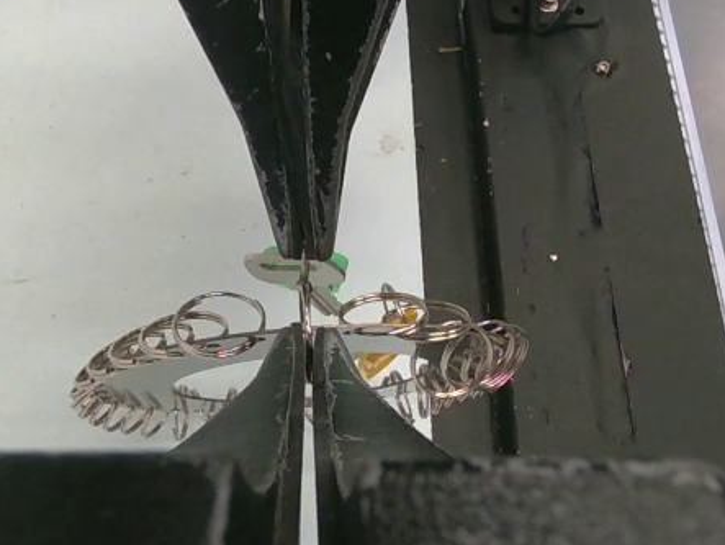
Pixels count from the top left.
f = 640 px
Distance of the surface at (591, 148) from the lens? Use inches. 15.4 in
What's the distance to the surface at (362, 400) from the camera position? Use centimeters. 10.2 cm
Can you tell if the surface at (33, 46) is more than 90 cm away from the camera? no
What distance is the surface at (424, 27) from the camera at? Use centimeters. 42.3 cm
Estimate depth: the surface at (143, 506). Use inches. 1.3 in
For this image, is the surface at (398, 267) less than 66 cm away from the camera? yes
